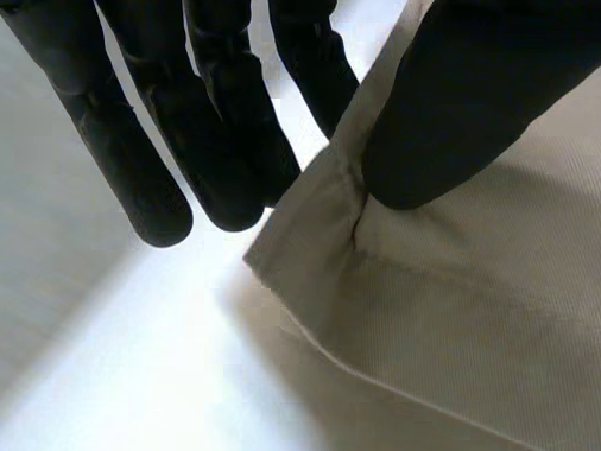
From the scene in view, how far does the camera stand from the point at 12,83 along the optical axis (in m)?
0.537

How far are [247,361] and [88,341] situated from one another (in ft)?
0.835

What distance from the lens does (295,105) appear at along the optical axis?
0.564 m

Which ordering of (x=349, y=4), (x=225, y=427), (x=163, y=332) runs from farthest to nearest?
(x=349, y=4)
(x=163, y=332)
(x=225, y=427)

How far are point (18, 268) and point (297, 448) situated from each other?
491mm

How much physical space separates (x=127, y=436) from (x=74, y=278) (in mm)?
347

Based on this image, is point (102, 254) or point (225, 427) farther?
point (102, 254)

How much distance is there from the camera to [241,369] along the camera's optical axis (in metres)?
0.296

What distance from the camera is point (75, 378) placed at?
17.07 inches

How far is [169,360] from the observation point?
35.3cm

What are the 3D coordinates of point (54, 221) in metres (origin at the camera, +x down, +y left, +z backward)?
(-0.005, 0.317, -0.585)

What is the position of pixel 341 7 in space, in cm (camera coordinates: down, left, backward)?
(-33.7, -6.3, -72.8)

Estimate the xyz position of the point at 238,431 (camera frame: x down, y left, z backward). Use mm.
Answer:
(119, 36, -264)

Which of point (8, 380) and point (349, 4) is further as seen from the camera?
point (349, 4)

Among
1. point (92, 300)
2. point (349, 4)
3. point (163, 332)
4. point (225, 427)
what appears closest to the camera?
point (225, 427)

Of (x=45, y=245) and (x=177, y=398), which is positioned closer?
(x=177, y=398)

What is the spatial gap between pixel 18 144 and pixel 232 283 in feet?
1.203

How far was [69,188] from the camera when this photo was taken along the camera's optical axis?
590 millimetres

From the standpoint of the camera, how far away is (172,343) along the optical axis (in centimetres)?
36.6

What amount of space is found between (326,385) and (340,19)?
58.3 cm

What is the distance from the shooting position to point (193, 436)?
0.282m

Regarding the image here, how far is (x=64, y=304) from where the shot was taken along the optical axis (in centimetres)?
59.5

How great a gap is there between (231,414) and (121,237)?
422 mm
